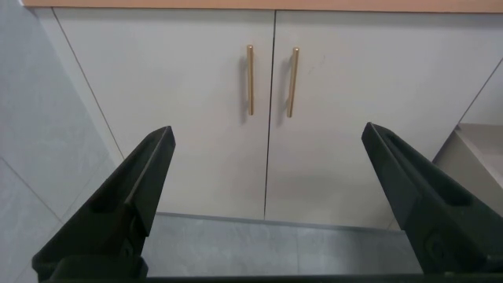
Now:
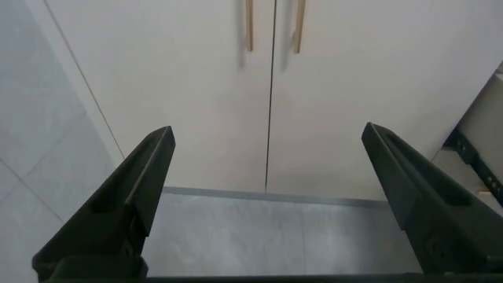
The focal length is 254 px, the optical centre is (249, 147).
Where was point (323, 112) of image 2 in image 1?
[313, 157]
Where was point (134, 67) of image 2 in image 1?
[151, 120]
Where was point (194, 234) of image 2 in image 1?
[199, 256]
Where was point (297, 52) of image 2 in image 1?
[290, 116]
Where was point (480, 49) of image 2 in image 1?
[442, 113]
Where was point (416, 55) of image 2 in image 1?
[390, 116]
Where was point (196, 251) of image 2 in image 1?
[202, 272]
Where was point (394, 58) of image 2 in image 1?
[371, 118]
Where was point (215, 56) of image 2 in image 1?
[221, 114]
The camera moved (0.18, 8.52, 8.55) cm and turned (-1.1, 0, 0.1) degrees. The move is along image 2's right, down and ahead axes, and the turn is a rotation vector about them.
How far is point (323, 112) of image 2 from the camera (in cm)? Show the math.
Same point in image 1: (313, 157)
Lens distortion: small
Without the rotation = (313, 157) rotated by (1.1, 0, -0.1) degrees = (313, 152)
Disparity in y = 152 - 112 = 40 px
Pixels from centre = 152 - 147 = 5 px
Depth = (focal length × move down - pixels from centre × move ahead) / disparity = (254 × 8.52 - 5 × 8.55) / 40 = (2164.08 - 42.75) / 40 = 2121.33 / 40 = 53.0 cm
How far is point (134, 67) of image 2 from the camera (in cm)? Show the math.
Same point in image 1: (151, 120)
Lens distortion: small
Without the rotation = (151, 120) rotated by (1.1, 0, -0.1) degrees = (151, 115)
Disparity in y = 115 - 67 = 48 px
Pixels from centre = 115 - 147 = -32 px
Depth = (focal length × move down - pixels from centre × move ahead) / disparity = (254 × 8.52 - (-32) × 8.55) / 48 = (2164.08 - (-273.6)) / 48 = 2437.68 / 48 = 50.8 cm
